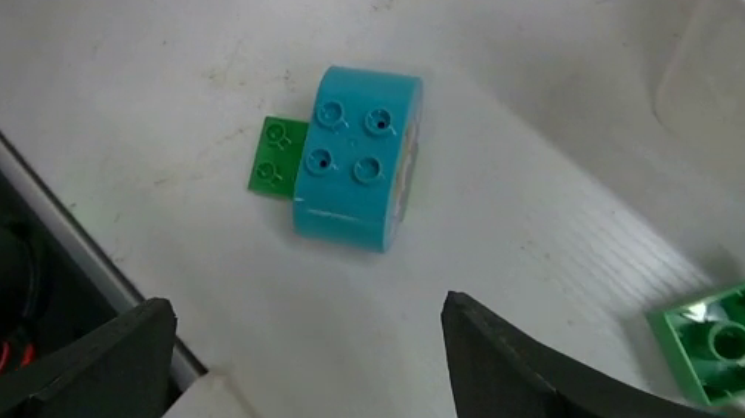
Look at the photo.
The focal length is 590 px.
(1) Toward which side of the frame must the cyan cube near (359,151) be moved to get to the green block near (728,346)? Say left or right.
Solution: right
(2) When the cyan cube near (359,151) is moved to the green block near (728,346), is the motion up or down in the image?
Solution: down
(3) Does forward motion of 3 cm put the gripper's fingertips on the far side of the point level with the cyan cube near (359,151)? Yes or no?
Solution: No
